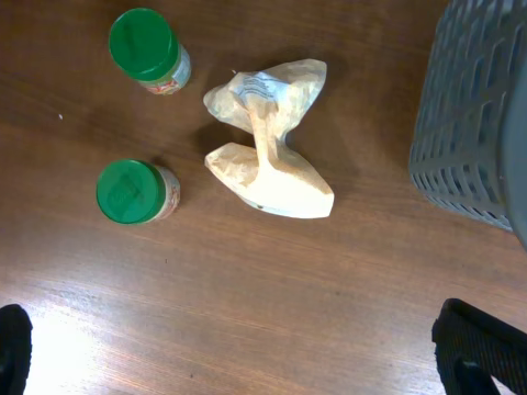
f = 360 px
How wide do my fingers need to spread to hold the green lid at (143, 37) in cm? 7.1 cm
Work out how far the container at (501, 187) is from the camera's viewpoint. Use cm. 13.9 cm
Compute the depth of the green lid at (143, 37) in camera coordinates. Use cm. 35.3 cm
